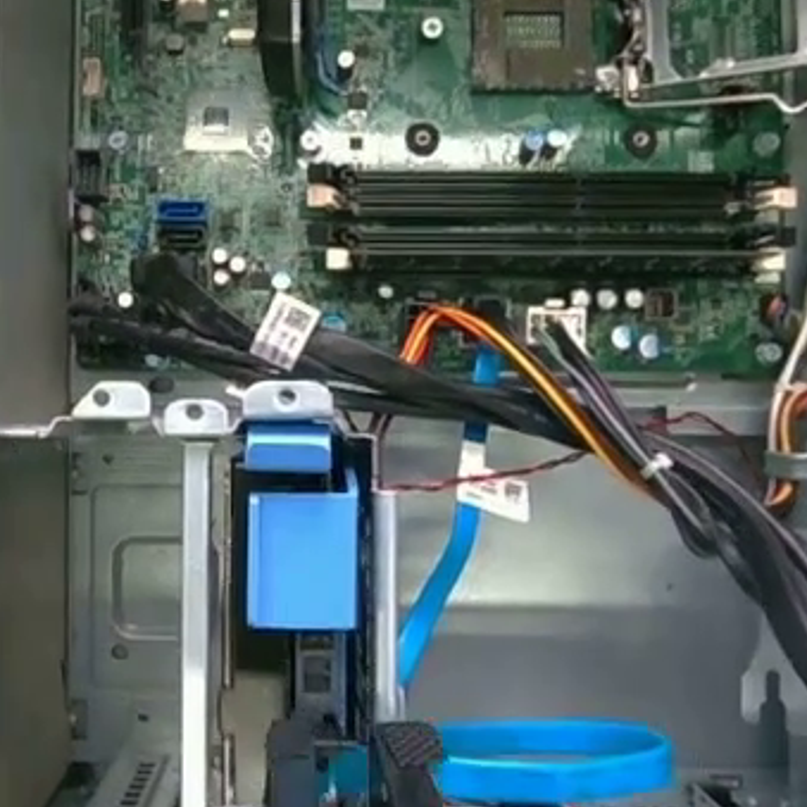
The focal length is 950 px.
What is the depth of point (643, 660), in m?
0.34
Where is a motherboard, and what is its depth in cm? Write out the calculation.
Pixel: (355, 84)
Edges: (77, 101), (777, 101)
Size in the image = 777 - 77 = 700 px
Actual size ≈ 23.7 cm
Distance = focal length × actual size / size in the image = 950 × 23.7 / 700 = 32.2 cm
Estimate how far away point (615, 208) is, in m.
0.32
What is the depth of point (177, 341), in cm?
27.4
